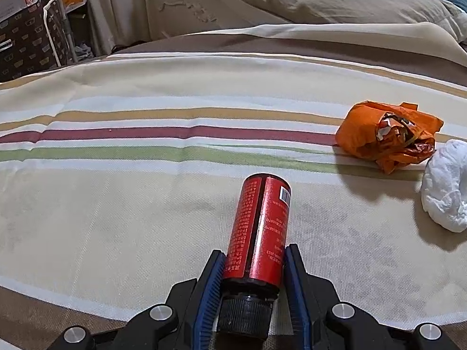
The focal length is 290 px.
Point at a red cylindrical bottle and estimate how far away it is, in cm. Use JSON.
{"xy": [251, 283], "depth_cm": 10.0}
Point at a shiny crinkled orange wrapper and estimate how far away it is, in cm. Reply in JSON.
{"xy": [390, 135], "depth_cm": 14.1}
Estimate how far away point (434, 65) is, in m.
0.259
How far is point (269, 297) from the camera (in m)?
0.104
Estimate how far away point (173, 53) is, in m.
0.252
